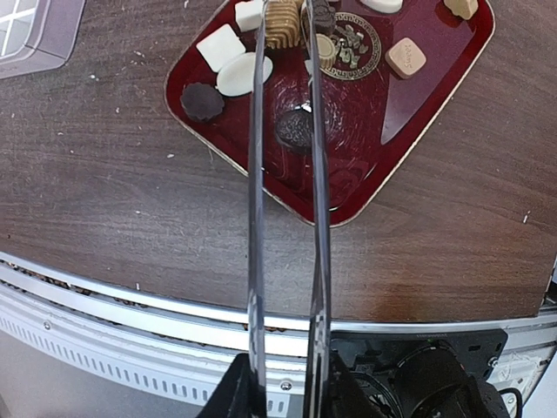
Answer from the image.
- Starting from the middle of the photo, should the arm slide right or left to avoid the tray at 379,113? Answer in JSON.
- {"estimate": "left"}
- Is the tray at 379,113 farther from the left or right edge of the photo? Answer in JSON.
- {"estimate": "left"}
